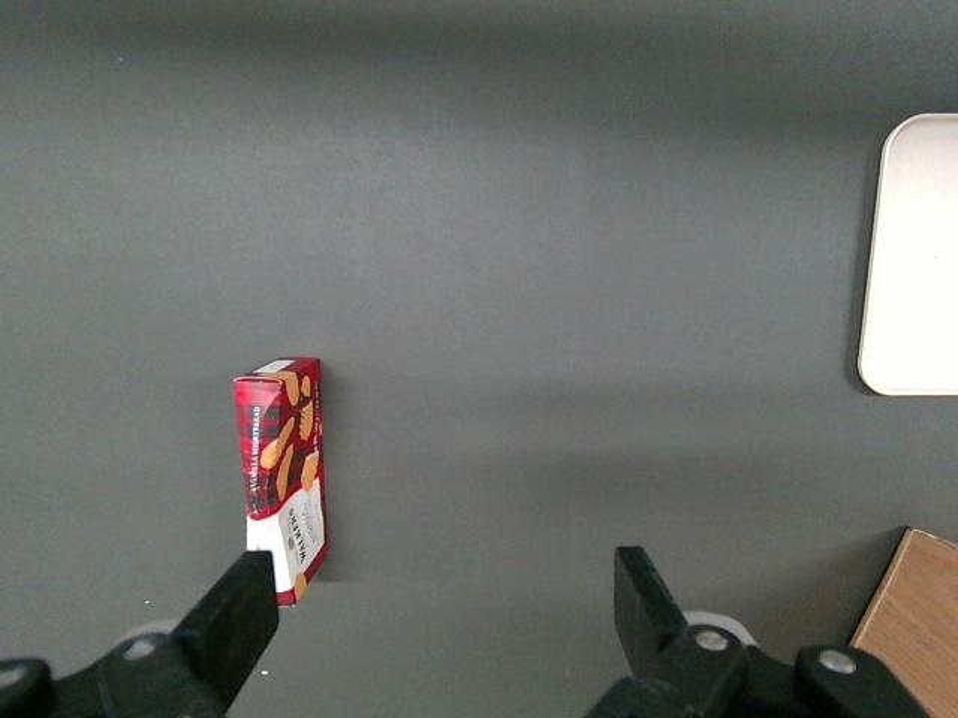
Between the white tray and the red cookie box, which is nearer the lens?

the red cookie box

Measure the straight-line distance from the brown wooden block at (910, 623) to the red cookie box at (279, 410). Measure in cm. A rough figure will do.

60cm

